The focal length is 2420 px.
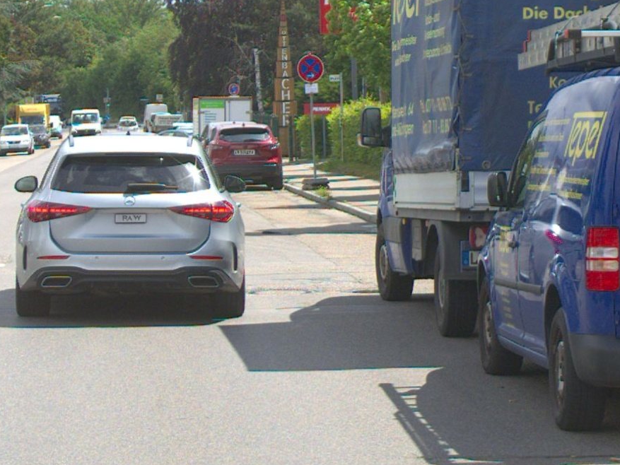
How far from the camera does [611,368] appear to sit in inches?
452

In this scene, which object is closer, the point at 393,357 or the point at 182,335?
the point at 393,357

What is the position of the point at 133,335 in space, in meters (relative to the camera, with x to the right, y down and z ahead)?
(-1.28, 0.75, 17.66)

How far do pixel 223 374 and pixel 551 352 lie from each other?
2.57 metres

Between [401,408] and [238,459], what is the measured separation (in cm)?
221

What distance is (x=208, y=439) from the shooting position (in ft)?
39.4

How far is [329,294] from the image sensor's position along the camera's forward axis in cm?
2242

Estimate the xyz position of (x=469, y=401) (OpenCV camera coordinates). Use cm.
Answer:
(87, 92, 1343)

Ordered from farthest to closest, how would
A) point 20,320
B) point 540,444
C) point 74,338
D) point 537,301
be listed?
point 20,320 → point 74,338 → point 537,301 → point 540,444

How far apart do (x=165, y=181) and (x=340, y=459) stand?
24.4 feet

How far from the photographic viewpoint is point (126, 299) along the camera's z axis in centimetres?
1842

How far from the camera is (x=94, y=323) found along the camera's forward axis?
740 inches

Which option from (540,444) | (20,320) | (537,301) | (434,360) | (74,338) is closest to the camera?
(540,444)

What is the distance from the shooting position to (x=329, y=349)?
16663 millimetres

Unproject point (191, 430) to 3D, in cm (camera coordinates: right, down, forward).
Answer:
(-59, 99, 1221)

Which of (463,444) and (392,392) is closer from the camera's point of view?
(463,444)

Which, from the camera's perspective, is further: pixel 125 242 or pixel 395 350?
pixel 125 242

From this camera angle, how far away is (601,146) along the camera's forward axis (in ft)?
39.9

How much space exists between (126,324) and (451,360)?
371 cm

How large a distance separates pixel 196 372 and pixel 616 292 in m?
4.42

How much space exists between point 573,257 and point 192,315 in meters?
7.99

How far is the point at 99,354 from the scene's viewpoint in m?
16.1

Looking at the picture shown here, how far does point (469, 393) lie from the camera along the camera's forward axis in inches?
548
